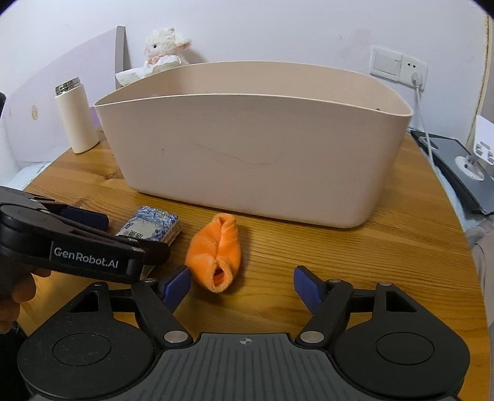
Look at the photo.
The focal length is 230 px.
The span of the orange plush toy from edge to edge is 39 millimetres.
The distance between the lens and the white flask is 292 millimetres.
Relative to the camera, the orange plush toy sits at a depth of 159 millimetres.
The distance of the white flask at pixel (71,98) from the orange plush toy at pixel (213,254) is about 403 millimetres.
